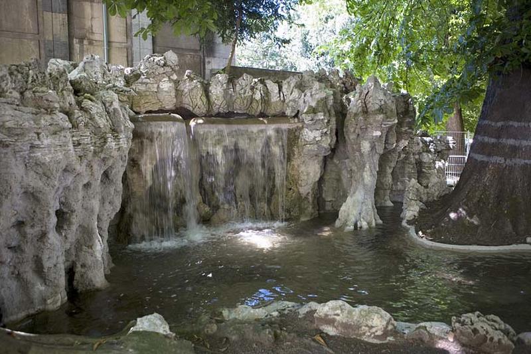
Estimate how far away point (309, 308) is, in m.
4.992
